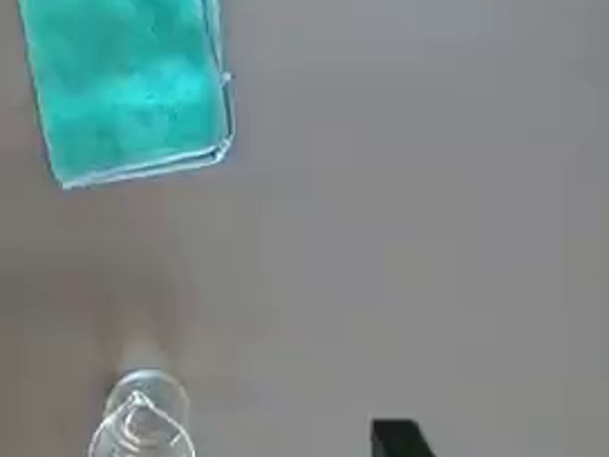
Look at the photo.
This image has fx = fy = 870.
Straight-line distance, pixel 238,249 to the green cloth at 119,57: 0.14 m.
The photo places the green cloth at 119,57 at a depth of 0.50 m.
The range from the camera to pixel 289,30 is 0.52 m.
